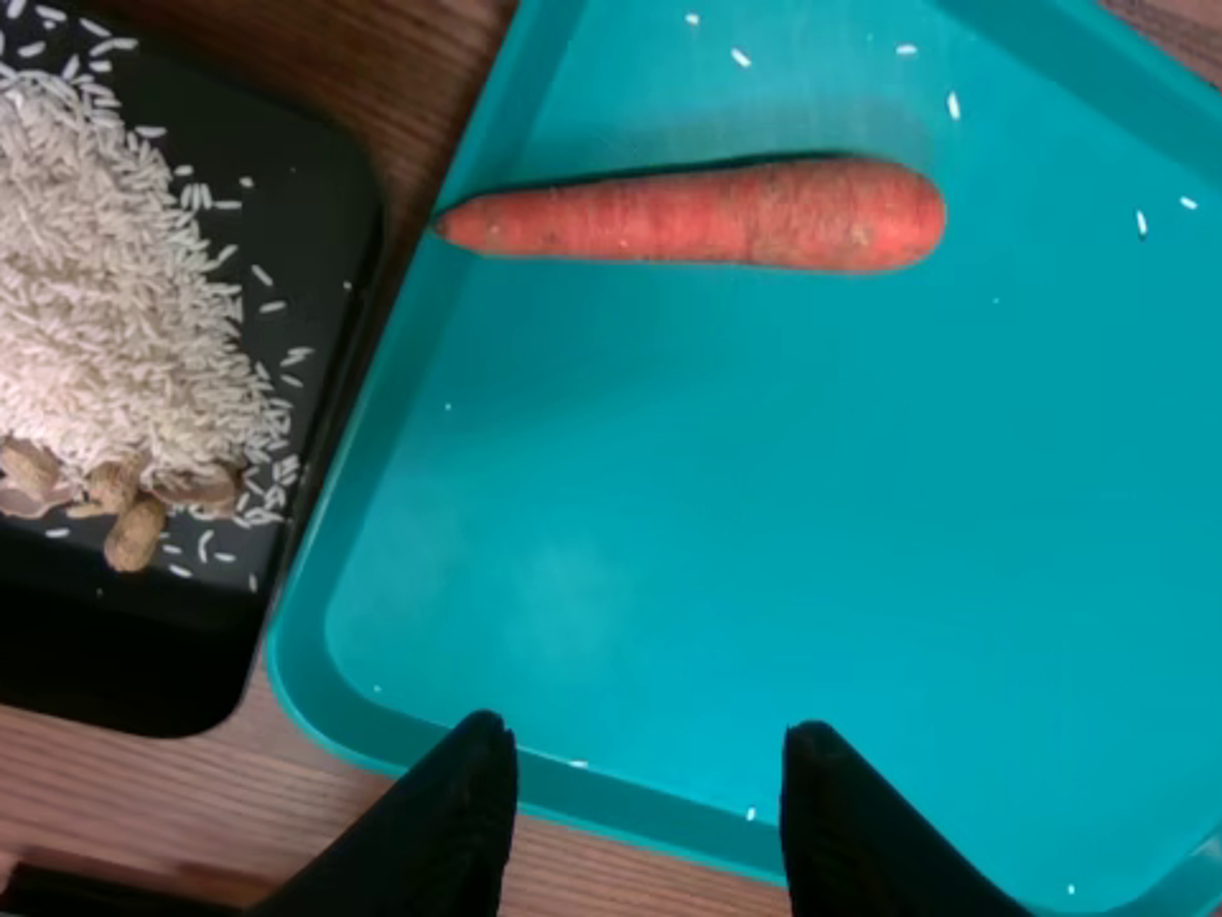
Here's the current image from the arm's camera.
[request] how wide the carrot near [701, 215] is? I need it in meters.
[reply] Something like 0.022 m.
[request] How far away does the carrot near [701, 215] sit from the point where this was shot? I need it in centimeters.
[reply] I'd say 20.1 cm.
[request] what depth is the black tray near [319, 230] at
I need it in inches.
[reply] Somewhere near 8.6 in.
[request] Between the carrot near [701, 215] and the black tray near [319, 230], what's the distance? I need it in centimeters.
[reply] 10.1 cm
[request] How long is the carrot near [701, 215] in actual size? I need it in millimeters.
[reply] Estimated 126 mm.
